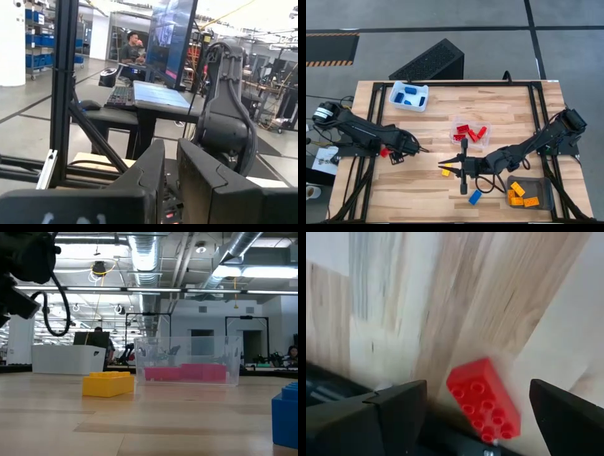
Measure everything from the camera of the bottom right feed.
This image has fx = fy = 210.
How wide is the loose red block seen at [484, 400] where the fingers would close on it? Round it. Tell me briefly.
Answer: The true width of the loose red block seen at [484, 400] is 0.04 m.
depth of the loose red block seen at [484, 400]
Round it. Tell me briefly.
Answer: The camera is separated from the loose red block seen at [484, 400] by 0.15 m.
So how long's the loose red block seen at [484, 400]? Round it. Tell me briefly.
Answer: Along its longest axis, the loose red block seen at [484, 400] measures 0.06 m.
